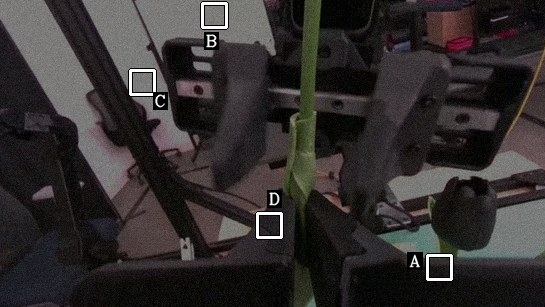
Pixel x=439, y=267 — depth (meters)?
0.04 m
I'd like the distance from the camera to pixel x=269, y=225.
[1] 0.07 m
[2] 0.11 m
1
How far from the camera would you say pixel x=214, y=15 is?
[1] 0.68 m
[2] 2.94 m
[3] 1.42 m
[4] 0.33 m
2
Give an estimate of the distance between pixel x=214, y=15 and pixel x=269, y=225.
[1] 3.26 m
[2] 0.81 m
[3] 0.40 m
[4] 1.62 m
1
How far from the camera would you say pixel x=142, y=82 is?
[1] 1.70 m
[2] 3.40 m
2
